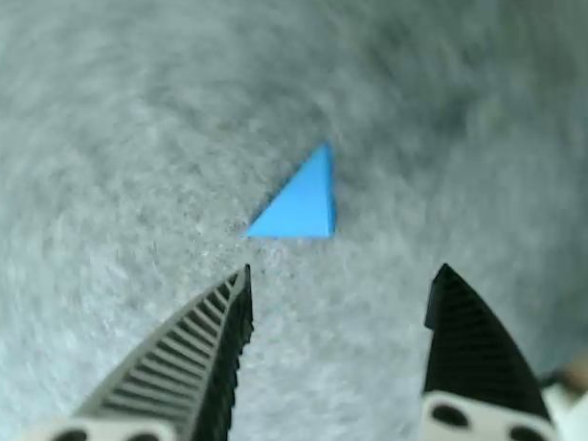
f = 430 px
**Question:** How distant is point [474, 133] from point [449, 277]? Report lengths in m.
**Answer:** 0.06m

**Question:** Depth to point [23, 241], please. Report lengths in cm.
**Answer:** 20cm

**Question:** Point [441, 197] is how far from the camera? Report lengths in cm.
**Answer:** 16cm

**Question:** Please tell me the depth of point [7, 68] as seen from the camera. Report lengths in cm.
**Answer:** 18cm

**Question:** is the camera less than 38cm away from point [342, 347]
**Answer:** yes

